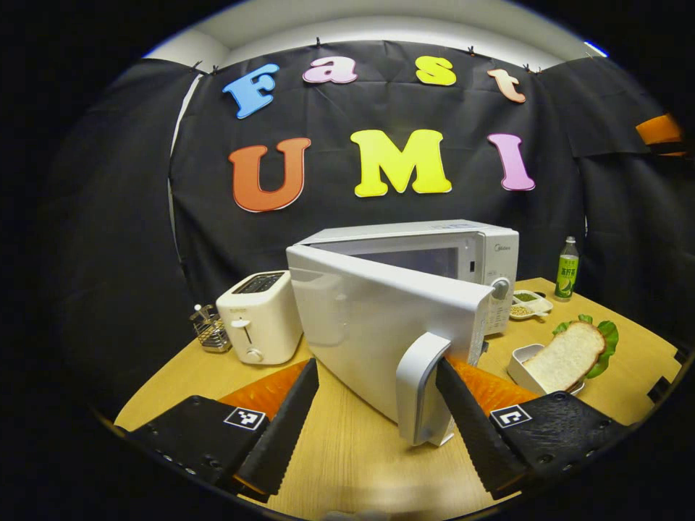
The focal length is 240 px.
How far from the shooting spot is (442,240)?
1.127ft

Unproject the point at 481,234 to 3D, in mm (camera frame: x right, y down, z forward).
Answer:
(209, -48, 320)

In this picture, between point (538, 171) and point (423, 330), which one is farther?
point (538, 171)

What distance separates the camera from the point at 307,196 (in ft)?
2.36

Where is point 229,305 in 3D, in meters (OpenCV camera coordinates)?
(-0.204, 0.085, 0.352)

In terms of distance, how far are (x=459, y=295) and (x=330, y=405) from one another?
0.900 feet

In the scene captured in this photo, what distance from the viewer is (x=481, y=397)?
2.98 inches

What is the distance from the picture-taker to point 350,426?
0.734 ft

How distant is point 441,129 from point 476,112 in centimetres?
20.1

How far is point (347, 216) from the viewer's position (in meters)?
0.74

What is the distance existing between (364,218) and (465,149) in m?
0.48

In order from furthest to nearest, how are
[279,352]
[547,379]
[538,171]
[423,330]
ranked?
[538,171] → [279,352] → [547,379] → [423,330]

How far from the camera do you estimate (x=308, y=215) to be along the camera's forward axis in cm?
72.8

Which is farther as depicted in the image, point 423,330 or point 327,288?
point 327,288

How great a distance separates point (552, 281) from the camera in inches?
25.57

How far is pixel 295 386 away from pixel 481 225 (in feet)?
1.48

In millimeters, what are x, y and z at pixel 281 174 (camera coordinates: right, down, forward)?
(-226, -320, 702)

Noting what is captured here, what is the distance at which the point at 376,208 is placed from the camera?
2.406 feet

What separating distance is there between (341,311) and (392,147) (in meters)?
0.70

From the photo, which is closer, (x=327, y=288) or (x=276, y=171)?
(x=327, y=288)

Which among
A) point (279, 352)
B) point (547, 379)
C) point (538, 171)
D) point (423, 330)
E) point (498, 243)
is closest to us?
point (423, 330)

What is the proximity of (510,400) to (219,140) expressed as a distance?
1.00 meters

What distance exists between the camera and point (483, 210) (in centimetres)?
69.1
